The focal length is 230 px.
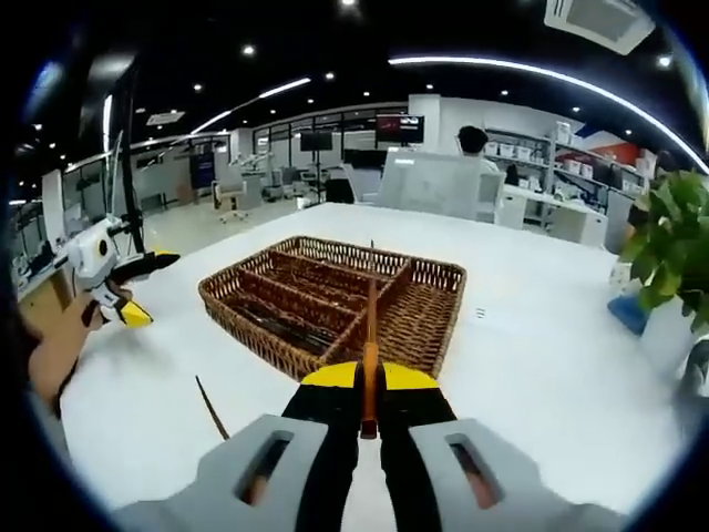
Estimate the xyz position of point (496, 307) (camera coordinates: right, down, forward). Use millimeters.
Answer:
(216, 84, 341)

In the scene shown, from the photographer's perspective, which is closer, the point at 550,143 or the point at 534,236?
the point at 534,236

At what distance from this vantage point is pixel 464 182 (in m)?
0.875

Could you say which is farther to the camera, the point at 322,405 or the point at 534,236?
the point at 534,236

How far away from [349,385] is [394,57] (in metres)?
4.153

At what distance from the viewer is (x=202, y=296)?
0.284 meters

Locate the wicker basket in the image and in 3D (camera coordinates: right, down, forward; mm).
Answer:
(332, 305), at (-41, 57, 273)

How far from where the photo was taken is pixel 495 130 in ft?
11.555

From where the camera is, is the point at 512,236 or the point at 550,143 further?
the point at 550,143

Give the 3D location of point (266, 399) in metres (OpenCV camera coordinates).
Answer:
(-0.107, 0.152, 0.199)

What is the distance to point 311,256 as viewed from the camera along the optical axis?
0.486 metres

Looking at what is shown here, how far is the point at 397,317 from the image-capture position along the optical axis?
0.312 metres

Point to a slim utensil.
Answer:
[370,333]

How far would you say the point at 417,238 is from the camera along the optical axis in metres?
0.629

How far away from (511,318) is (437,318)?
0.436 ft

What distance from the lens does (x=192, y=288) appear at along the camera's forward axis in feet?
1.224

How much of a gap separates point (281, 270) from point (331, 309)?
19.5 cm

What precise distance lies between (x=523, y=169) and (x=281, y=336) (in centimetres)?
494.1

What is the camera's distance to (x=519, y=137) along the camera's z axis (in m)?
3.402
